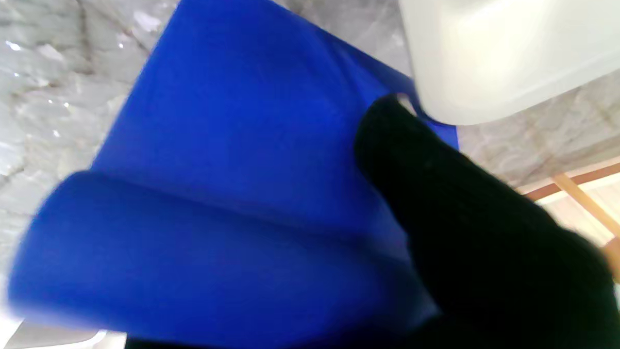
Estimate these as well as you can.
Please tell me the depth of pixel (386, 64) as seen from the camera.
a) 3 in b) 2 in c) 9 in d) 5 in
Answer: d) 5 in
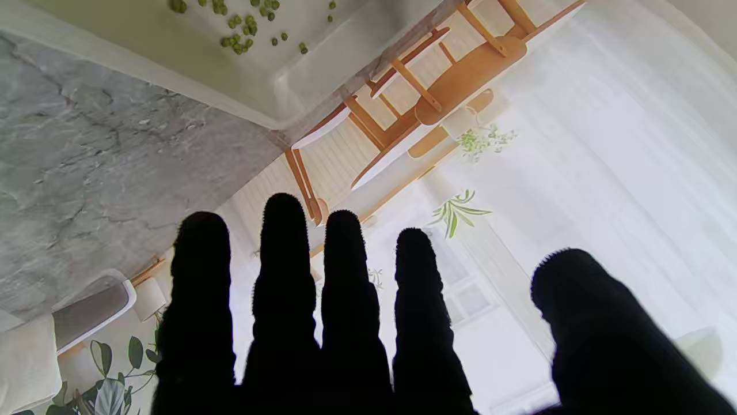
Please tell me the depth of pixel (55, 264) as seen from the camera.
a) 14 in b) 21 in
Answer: a) 14 in
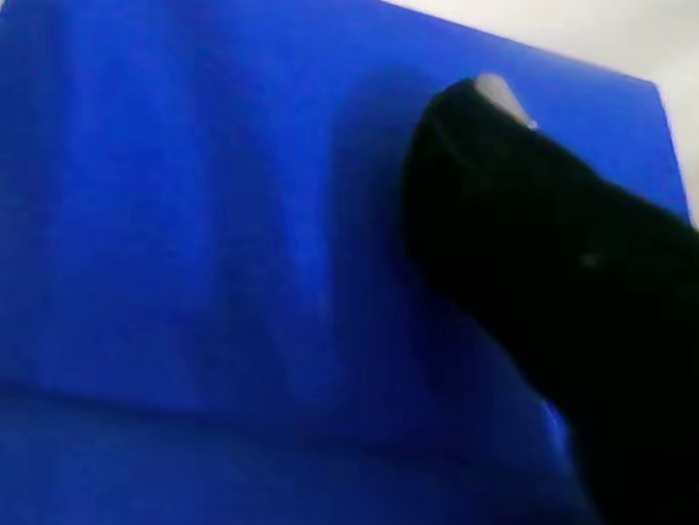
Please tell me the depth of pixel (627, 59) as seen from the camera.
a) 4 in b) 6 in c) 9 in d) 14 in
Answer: b) 6 in
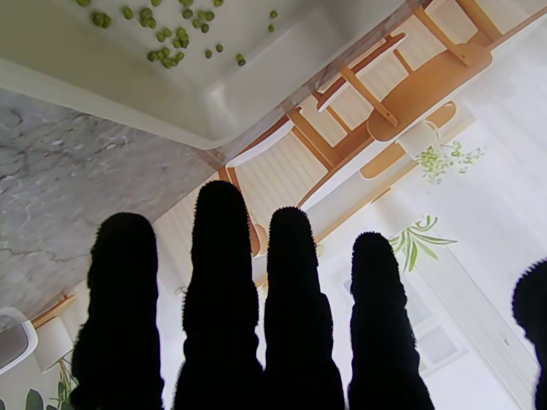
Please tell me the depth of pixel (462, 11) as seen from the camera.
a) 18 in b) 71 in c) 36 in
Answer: a) 18 in
